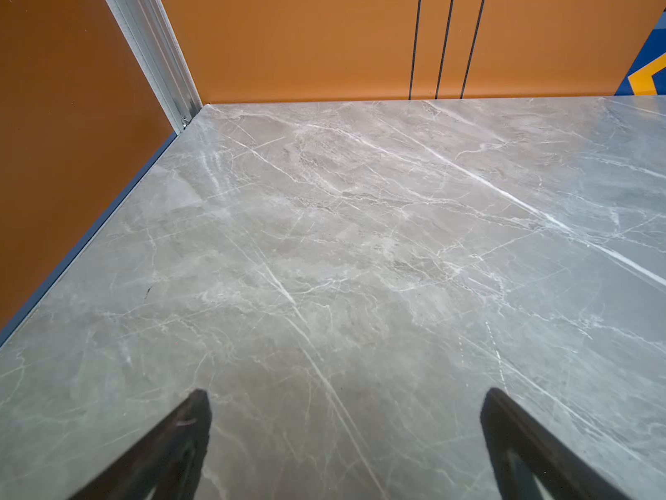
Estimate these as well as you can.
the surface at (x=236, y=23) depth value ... 36.5 cm
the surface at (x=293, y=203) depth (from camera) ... 25.6 cm
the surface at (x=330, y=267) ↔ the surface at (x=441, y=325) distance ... 8.5 cm
